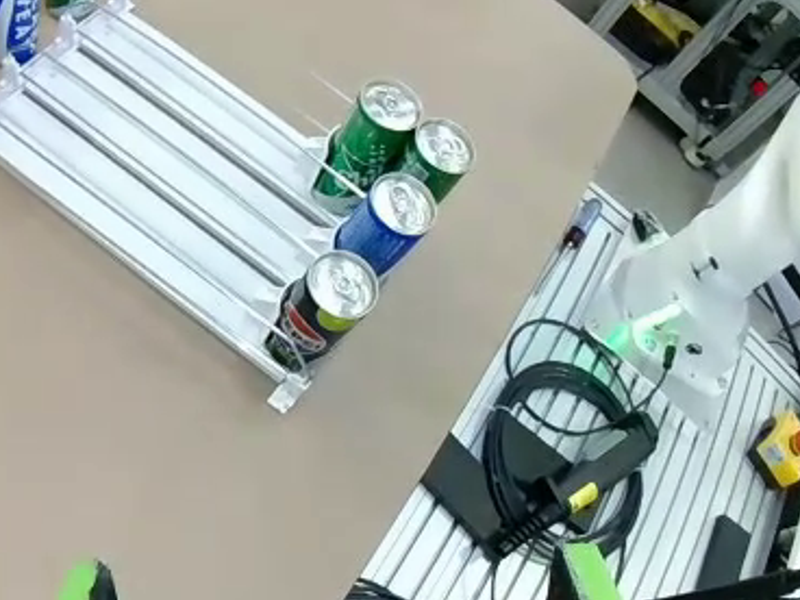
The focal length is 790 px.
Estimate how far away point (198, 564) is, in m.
0.564
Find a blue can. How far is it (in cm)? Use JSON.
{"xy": [383, 229], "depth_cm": 54.5}
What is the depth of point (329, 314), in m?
0.526
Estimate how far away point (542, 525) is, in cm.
77.8
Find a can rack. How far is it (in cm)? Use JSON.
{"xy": [118, 127], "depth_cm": 66.9}
